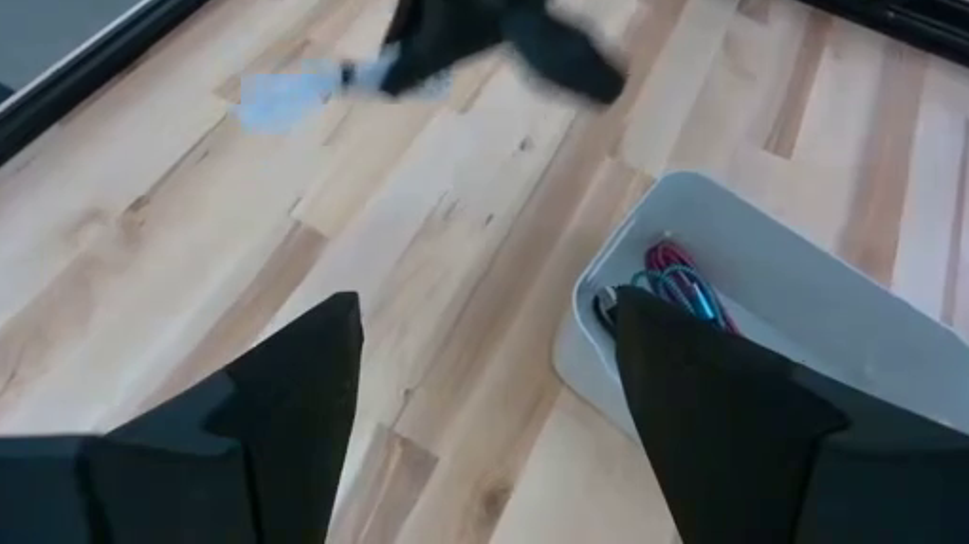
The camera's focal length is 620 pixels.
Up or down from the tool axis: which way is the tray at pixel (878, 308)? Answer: down
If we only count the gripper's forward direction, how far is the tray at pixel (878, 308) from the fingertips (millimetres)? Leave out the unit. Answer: 211
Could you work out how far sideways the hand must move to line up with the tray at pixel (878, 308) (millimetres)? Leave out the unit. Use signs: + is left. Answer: -245
